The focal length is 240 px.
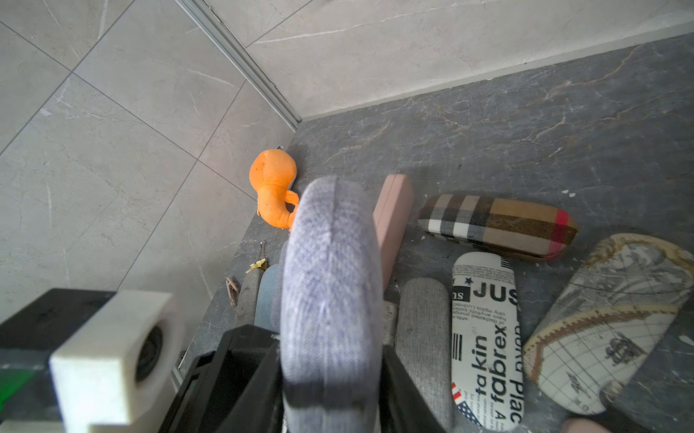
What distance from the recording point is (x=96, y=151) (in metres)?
0.491

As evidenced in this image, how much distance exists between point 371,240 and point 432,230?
0.276 m

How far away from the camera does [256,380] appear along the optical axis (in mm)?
73

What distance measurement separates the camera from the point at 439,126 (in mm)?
437

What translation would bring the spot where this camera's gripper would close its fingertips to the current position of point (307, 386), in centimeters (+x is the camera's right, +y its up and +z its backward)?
(-0.8, 0.6, 2.7)

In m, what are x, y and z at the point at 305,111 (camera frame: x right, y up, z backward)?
(-0.090, 0.313, -0.773)

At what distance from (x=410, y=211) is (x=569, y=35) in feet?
1.067

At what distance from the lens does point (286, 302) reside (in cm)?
7.3

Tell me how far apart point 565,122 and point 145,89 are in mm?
769

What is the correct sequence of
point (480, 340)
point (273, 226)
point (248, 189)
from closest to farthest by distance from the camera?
1. point (480, 340)
2. point (273, 226)
3. point (248, 189)

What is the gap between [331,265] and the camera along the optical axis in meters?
0.069

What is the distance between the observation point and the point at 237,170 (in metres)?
0.709

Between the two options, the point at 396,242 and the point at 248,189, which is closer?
the point at 396,242

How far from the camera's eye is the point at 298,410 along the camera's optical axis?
7.1cm

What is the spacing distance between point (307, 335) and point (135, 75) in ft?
2.291

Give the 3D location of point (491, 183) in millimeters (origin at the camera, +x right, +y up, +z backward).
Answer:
(220, 44, -339)

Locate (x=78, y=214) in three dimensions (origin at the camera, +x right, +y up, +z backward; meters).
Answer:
(-0.507, 0.004, -0.483)

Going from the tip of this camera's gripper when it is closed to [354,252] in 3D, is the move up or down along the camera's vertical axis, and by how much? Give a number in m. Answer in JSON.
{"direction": "up", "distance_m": 0.041}

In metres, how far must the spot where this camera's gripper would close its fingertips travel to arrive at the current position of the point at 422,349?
0.217

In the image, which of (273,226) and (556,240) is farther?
(273,226)

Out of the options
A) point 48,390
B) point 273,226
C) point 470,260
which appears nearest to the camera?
point 48,390

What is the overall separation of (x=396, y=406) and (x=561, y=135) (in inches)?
15.64

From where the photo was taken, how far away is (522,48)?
39.0 centimetres

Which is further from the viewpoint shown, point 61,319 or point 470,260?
point 470,260

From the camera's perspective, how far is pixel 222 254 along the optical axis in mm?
699

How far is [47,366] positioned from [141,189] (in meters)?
0.605

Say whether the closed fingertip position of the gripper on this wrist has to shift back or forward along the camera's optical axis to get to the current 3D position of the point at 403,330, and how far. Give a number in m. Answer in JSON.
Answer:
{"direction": "forward", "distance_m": 0.194}
